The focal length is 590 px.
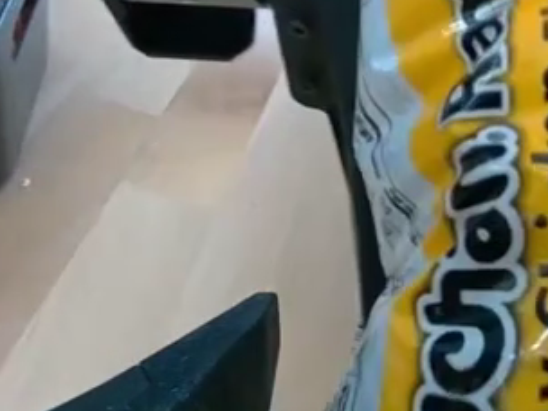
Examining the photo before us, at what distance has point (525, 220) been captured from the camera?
0.198ft

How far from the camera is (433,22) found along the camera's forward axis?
7.4cm

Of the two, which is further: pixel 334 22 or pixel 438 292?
pixel 334 22

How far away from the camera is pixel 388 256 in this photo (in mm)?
79

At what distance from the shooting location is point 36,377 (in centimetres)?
22.8

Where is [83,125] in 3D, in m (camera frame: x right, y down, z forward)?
(-0.093, -0.040, 0.309)

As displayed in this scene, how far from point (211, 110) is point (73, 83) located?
7.2 cm

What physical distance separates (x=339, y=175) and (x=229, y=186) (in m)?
0.061

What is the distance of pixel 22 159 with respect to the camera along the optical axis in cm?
28.9

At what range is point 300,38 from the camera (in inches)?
5.31

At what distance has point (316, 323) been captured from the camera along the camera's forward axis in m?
0.261

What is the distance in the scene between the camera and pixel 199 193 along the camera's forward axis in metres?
0.295

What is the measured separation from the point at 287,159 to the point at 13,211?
0.432ft

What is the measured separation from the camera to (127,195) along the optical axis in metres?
0.287

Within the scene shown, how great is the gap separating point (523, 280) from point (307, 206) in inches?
9.62

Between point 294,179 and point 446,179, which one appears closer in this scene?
point 446,179

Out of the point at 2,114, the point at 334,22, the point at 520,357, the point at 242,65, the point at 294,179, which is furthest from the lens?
the point at 242,65

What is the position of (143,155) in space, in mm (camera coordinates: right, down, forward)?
(-63, -24, 304)

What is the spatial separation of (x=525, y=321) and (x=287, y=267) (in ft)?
0.725

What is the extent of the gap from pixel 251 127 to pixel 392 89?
25.7cm

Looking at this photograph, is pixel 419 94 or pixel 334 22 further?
pixel 334 22

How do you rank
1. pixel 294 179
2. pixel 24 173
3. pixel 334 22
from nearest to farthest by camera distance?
pixel 334 22, pixel 24 173, pixel 294 179

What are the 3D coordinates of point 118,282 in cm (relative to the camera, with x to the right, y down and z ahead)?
(-6.4, 3.2, 25.8)
